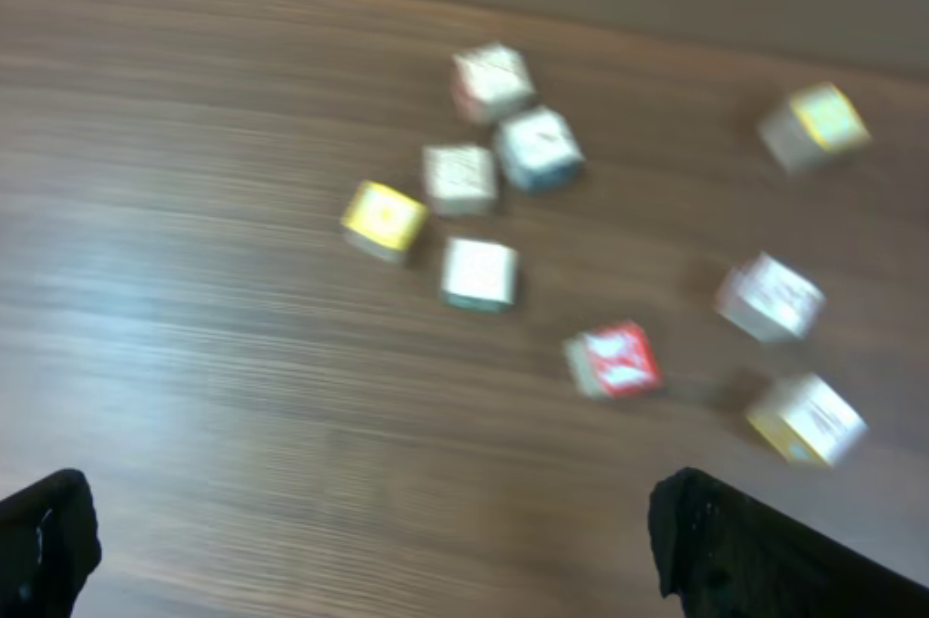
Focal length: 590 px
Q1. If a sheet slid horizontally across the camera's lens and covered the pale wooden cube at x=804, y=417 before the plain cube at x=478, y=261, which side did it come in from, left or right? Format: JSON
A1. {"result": "right"}

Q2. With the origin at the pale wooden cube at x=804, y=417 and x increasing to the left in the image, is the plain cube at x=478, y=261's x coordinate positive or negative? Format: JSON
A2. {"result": "positive"}

